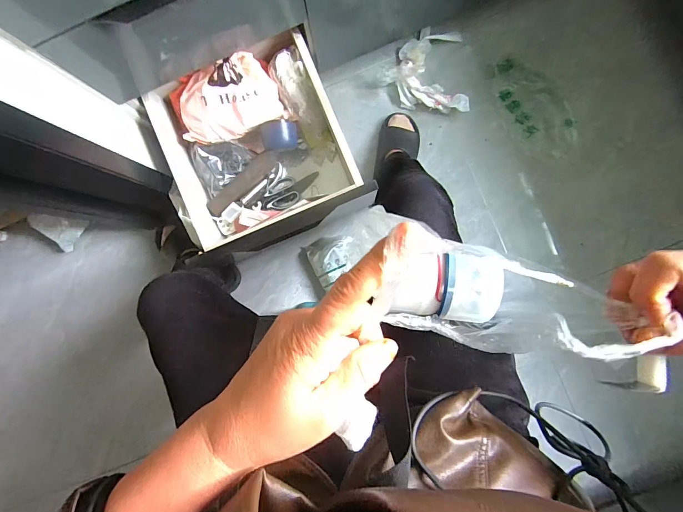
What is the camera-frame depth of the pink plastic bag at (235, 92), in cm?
78.0
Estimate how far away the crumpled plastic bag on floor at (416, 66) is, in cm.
95.5
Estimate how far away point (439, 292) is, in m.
0.35
